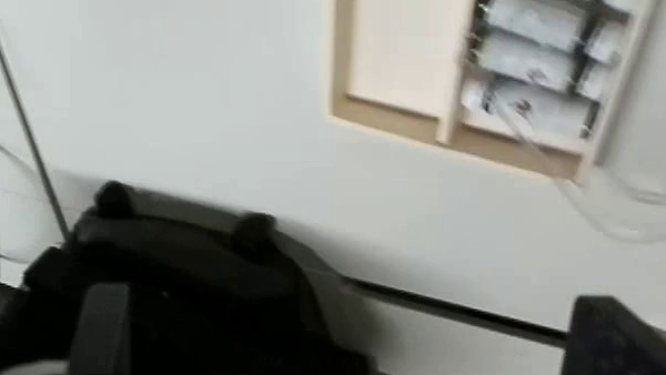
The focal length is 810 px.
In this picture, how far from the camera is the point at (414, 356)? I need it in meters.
approximately 0.751 m

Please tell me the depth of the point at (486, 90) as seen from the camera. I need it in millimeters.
approximately 534 mm

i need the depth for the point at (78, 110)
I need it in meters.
approximately 0.755 m

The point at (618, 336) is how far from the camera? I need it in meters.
approximately 0.149 m

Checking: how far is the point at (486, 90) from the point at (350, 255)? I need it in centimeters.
approximately 22.7 cm

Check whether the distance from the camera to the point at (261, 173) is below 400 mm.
no

